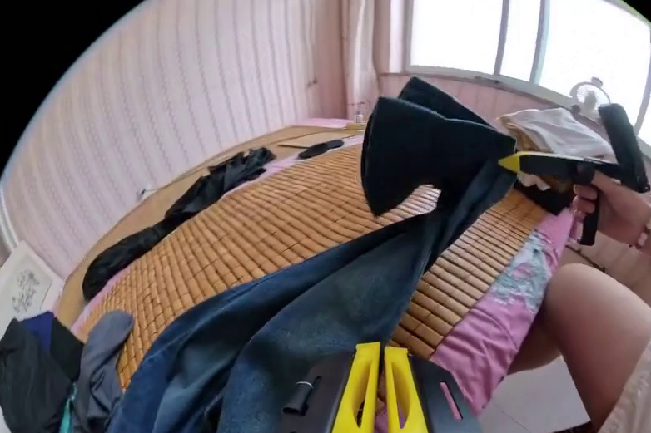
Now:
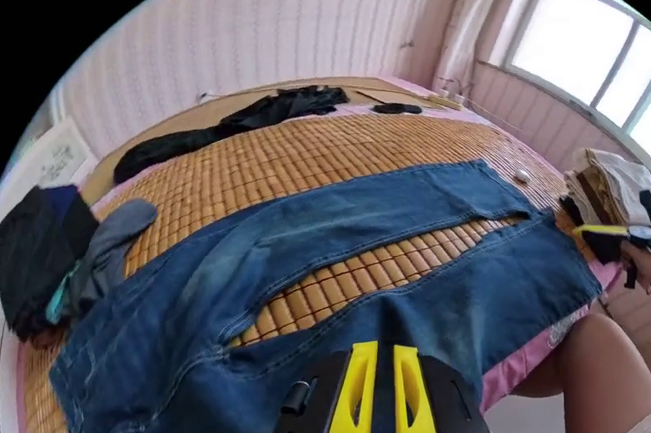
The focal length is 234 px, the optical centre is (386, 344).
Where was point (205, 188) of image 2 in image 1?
[169, 283]
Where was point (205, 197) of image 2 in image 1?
[171, 292]
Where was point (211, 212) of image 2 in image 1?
[180, 305]
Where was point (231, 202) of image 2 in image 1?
[195, 290]
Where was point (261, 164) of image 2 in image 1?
[213, 245]
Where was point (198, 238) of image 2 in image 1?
[178, 332]
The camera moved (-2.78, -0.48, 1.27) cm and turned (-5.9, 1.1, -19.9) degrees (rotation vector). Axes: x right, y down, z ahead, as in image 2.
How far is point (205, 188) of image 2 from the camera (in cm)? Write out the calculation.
Match in image 1: (169, 283)
Lens distortion: too large to triangulate
Estimated depth ≈ 30.8 cm
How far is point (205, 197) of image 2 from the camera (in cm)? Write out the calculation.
Match in image 1: (171, 292)
Lens distortion: too large to triangulate
Estimated depth ≈ 29.8 cm
